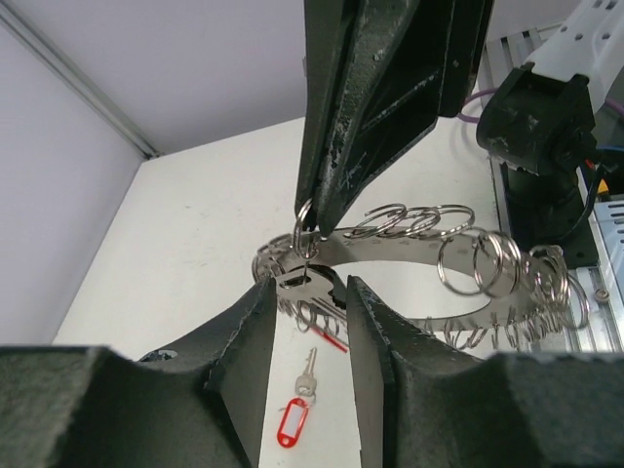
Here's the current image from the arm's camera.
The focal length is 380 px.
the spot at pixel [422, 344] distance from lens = 0.082 metres.
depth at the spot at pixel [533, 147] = 0.313 metres.
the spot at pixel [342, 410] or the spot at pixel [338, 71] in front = The spot at pixel [338, 71].
